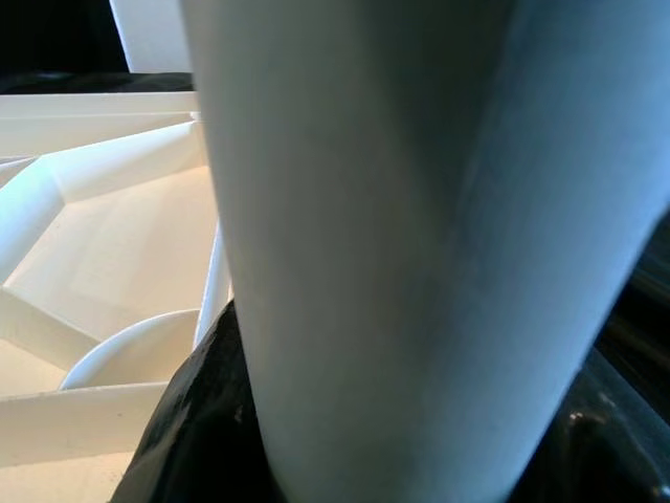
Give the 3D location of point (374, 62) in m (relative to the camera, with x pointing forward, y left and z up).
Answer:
(0.041, -0.004, 0.018)

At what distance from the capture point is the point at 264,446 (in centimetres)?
6.1

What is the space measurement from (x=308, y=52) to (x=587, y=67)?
0.028 meters

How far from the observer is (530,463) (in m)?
0.061

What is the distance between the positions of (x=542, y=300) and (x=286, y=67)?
42mm

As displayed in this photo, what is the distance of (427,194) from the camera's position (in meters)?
0.044

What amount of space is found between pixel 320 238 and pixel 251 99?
18 mm

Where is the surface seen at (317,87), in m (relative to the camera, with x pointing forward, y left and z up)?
(0.044, 0.002, 0.017)

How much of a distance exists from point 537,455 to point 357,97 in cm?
5.6

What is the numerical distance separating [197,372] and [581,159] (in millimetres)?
58

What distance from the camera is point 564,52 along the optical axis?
0.039 m

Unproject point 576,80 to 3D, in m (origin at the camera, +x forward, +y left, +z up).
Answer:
(0.040, -0.023, 0.016)

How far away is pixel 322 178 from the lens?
0.048 m

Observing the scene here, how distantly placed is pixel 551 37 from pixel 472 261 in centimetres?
2.3

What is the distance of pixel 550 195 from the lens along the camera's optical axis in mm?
45

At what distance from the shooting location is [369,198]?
0.152ft

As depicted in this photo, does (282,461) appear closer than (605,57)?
No

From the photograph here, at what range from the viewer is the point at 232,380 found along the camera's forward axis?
0.199 feet

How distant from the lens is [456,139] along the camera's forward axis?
42 mm
